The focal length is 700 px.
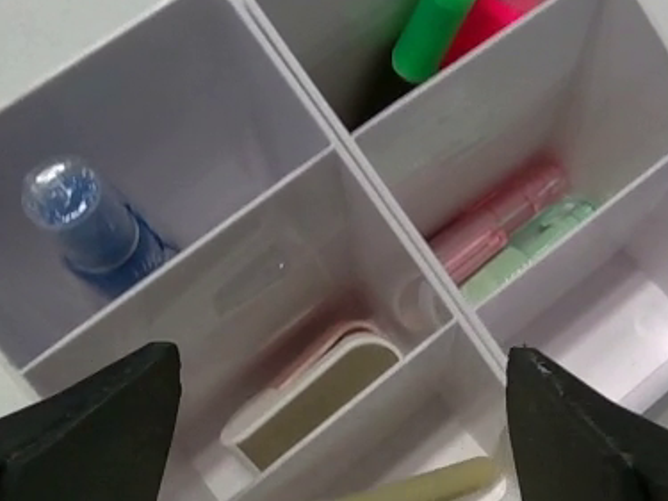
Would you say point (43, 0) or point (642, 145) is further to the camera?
point (43, 0)

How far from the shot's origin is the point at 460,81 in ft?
0.628

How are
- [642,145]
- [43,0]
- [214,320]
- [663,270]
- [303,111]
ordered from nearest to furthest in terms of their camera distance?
[303,111]
[214,320]
[642,145]
[663,270]
[43,0]

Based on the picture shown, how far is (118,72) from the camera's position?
17.9cm

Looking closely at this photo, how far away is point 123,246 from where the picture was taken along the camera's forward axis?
173 mm

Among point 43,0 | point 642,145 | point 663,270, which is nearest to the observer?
point 642,145

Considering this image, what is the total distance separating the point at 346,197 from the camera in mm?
196

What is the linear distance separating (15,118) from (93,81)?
0.067ft

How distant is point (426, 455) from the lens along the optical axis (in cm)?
25.3

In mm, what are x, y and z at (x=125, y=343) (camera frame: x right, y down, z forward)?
(-54, 24, 182)

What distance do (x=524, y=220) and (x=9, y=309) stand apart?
0.184 meters

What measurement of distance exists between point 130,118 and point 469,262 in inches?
5.16

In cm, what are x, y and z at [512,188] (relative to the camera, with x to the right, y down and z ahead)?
(7.0, -2.4, 27.4)

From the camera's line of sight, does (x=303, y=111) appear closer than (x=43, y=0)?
Yes

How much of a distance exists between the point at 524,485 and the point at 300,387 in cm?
10.9

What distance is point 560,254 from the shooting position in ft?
0.649

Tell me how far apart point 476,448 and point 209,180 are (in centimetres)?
13.4

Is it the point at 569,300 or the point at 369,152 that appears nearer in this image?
the point at 369,152

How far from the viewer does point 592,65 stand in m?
0.229

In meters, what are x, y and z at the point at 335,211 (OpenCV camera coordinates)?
(0.001, -0.011, 0.202)

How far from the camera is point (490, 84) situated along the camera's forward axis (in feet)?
0.672

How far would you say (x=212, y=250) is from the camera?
177mm

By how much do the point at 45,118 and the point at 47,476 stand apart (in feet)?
0.355
